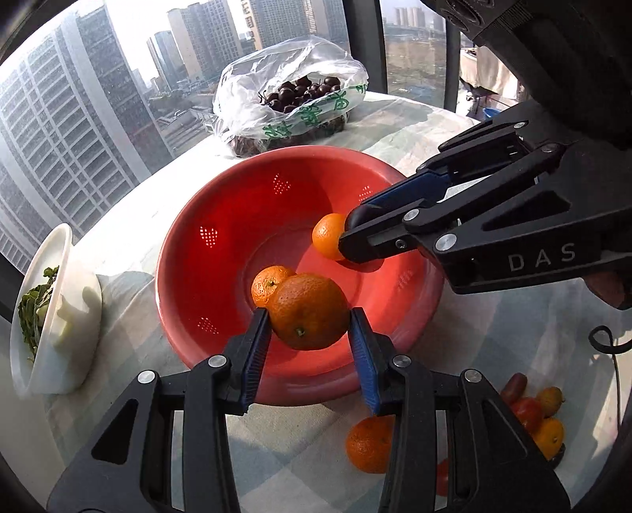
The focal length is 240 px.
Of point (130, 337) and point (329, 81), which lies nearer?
point (130, 337)

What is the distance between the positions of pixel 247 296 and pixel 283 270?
0.145ft

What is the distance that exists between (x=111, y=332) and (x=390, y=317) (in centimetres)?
26.9

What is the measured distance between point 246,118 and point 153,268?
0.206 metres

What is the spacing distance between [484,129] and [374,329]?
0.141 m

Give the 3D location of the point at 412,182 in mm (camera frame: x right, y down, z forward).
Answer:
(56, -38, 119)

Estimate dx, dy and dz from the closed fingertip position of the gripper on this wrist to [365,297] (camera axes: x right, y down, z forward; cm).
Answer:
(4.3, -0.2, 4.5)

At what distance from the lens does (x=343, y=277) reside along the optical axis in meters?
0.190

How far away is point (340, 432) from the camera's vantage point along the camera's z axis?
0.407ft

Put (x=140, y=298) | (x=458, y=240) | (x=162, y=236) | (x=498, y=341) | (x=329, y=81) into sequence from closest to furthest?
(x=458, y=240)
(x=498, y=341)
(x=140, y=298)
(x=162, y=236)
(x=329, y=81)

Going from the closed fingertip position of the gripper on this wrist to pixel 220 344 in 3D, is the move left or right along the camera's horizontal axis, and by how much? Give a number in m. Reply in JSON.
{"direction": "left", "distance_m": 0.055}

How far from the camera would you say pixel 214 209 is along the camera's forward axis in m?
0.195

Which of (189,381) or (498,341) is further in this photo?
(498,341)

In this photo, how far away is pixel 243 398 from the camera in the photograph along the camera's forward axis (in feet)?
0.218

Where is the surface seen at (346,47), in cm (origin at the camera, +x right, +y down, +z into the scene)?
(11.8, -64.2, 55.4)

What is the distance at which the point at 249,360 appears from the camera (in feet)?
0.265

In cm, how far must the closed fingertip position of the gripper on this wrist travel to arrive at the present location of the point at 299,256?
8.3

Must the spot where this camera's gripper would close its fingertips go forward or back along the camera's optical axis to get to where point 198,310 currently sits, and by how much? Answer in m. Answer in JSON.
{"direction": "forward", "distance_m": 0.024}

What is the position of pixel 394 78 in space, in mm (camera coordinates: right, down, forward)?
(608, -1243, 1328)

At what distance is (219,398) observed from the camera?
0.207 ft

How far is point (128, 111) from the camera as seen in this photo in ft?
1.211

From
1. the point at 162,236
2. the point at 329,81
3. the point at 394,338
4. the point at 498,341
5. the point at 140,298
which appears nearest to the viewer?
the point at 394,338

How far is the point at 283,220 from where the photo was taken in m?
0.224

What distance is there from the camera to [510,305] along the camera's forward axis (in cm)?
14.3

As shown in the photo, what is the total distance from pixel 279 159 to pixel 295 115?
10.7 cm

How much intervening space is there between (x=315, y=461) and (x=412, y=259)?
14.8cm

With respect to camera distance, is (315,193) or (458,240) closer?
(458,240)
